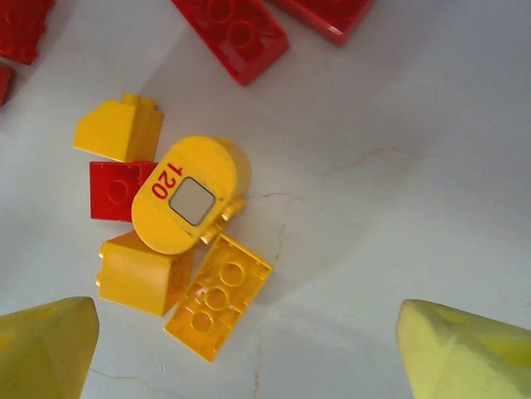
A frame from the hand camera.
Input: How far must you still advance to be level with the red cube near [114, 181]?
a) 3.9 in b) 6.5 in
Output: a)
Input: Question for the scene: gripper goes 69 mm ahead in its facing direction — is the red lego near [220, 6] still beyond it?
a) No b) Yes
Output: b)
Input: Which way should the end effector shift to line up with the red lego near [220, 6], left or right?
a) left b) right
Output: a)
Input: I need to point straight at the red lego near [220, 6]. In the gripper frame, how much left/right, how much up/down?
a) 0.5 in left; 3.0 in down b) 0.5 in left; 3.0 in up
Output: b)
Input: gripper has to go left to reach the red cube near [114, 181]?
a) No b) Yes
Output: b)
